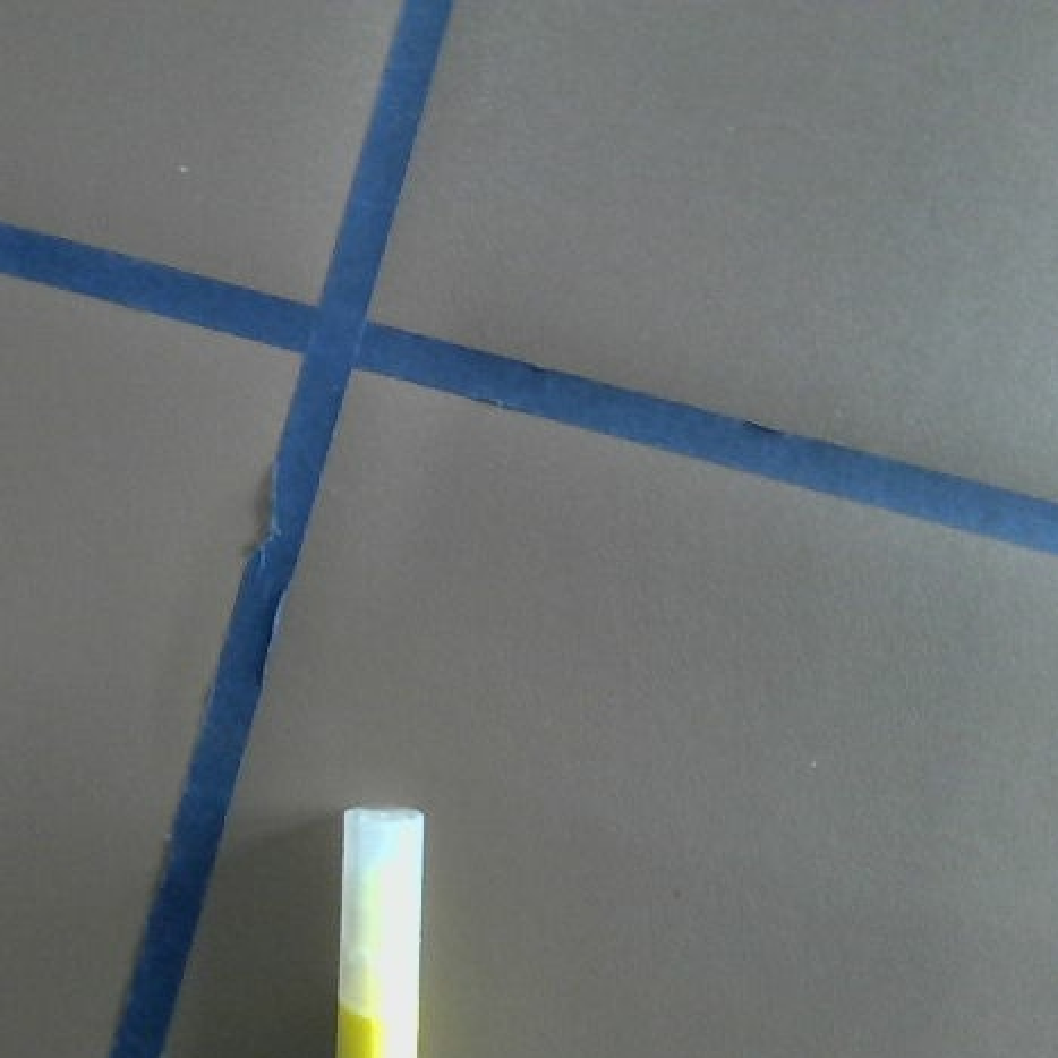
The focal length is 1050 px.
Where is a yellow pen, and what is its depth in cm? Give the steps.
Position in the image: (381, 837)
Endpoints: (341, 946), (418, 948)
Size in the image = sqrt((418 - 341)^2 + (948 - 946)^2) = 77 px
Actual size: about 1.5 cm
Distance from the camera = focal length * actual size / size in the image = 1050 * 1.5 / 77 = 20.5 cm
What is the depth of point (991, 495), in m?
0.216
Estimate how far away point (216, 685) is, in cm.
21.4
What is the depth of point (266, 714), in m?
0.213
